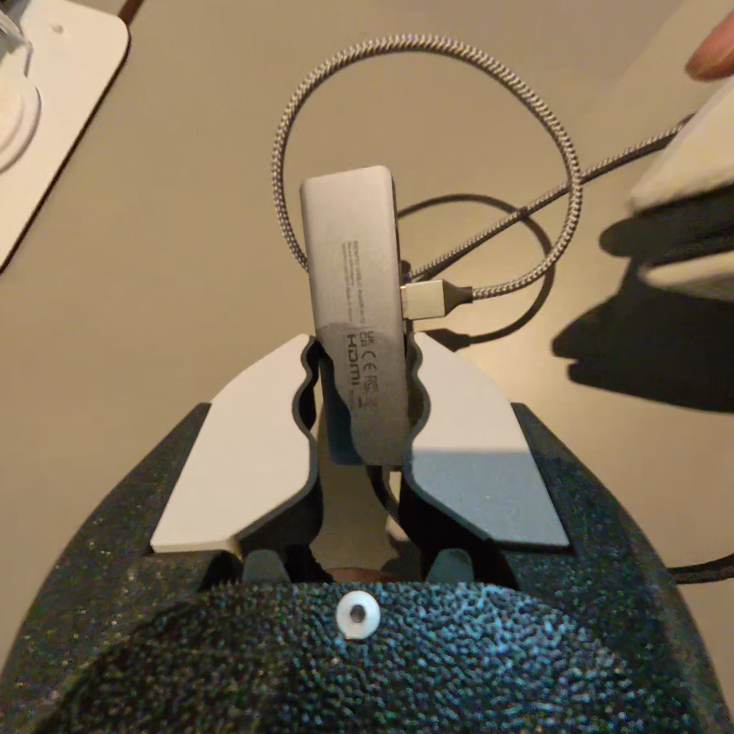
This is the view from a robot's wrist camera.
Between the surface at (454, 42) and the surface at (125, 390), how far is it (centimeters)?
26.5 centimeters
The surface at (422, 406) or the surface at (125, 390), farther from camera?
The surface at (125, 390)
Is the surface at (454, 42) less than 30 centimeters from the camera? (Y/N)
Y
